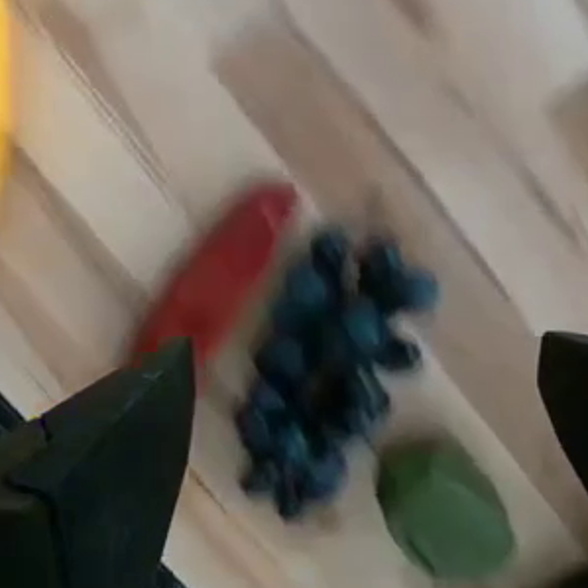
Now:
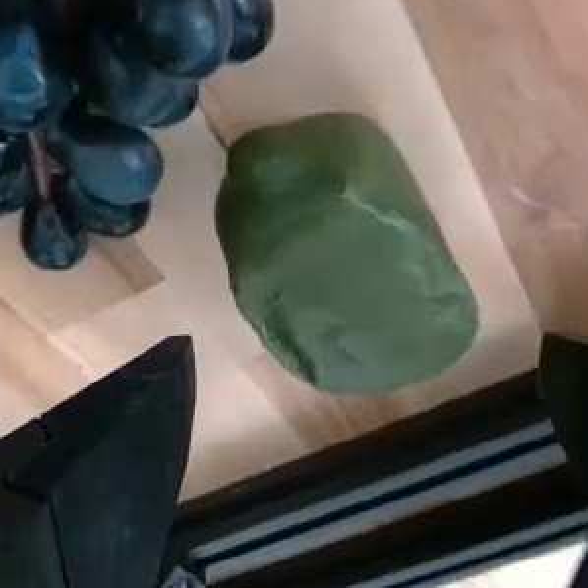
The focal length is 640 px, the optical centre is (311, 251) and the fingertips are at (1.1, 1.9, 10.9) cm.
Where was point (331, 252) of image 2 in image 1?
[433, 504]
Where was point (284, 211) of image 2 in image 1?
[408, 488]
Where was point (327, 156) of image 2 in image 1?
[422, 459]
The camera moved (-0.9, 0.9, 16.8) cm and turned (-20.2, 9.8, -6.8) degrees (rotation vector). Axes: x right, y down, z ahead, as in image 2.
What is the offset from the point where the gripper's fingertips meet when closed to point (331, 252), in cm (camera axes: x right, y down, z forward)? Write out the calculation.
In image 1: (433, 504)
Lens distortion: small
With the camera's turn undone = (433, 504) rotated by (20.2, -9.8, 6.8) degrees = (301, 270)
Disparity in x = 301 − 331 = -30 px
Pixels from centre = 301 − 311 = -10 px
Depth = (focal length × move right − pixels from centre × move ahead) / disparity = (640 × (-0.9) − (-10) × 16.8) / (-30) = (-576 − (-168)) / (-30) = -408 / (-30) = 13.6 cm
Right of the camera = (x − centre x) × depth / focal length = (331 − 311) × 13.6 / 640 = 0.4 cm
Down from the camera = (y − centre y) × depth / focal length = (252 − 251) × 13.6 / 640 = 0.0 cm
Offset = (right, down, depth) − fingertips = (0.4, 0.0, 13.6) − (1.1, 1.9, 10.9) = (-0.7, -1.9, 2.7) cm
Would closing now pinch that exact spot? no
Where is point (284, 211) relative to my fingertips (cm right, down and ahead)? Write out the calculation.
In image 1: (408, 488)
Lens distortion: too large to triangulate
Depth by eye ≈ 13.2 cm
Right of the camera = (x − centre x) × depth / focal length = (284 − 311) × 13.2 / 640 = -0.6 cm
Down from the camera = (y − centre y) × depth / focal length = (211 − 251) × 13.2 / 640 = -0.8 cm
Offset = (right, down, depth) − fingertips = (-0.6, -0.8, 13.2) − (1.1, 1.9, 10.9) = (-1.7, -2.7, 2.3) cm
Would closing now pinch that exact spot? no
